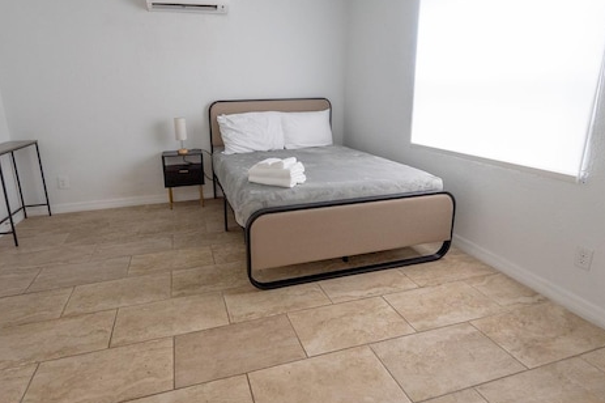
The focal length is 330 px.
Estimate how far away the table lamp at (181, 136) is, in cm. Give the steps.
Edge pixels: (179, 117), (182, 154)
Physical size ≈ 37.9 cm
Apparent size = √((182 - 179)² + (154 - 117)²) = 37 px
Distance = focal length × physical size / apparent size = 330 × 37.9 / 37 = 338.0 cm
